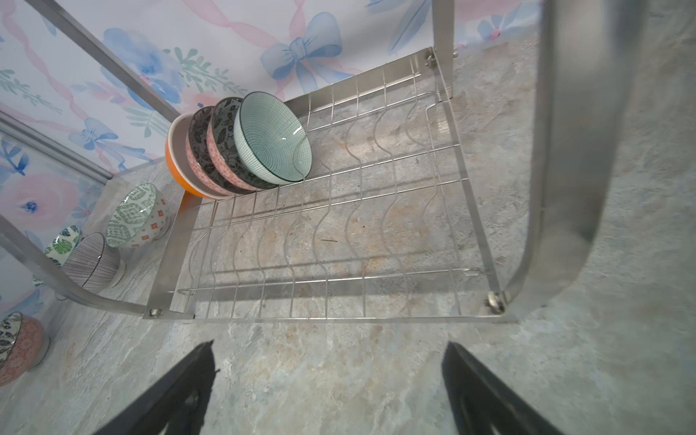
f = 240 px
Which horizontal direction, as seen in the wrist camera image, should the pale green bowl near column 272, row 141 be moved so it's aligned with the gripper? right
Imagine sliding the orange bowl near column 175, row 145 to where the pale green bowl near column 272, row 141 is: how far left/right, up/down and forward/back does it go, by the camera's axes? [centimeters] right: 11.2 cm; up: 1.4 cm; forward: 2.9 cm
